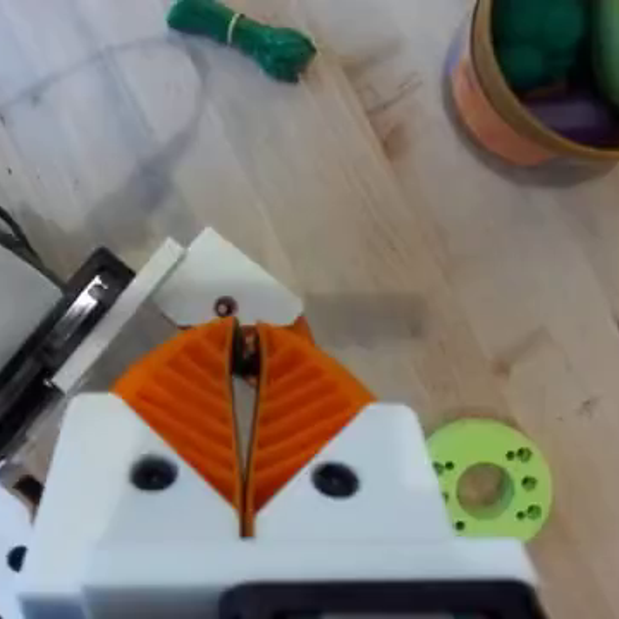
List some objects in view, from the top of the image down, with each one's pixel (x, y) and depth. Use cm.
dark green toy vegetable: [539, 43]; 37.2 cm
green cable bundle: [282, 54]; 40.8 cm
lime green plastic ring: [523, 508]; 40.5 cm

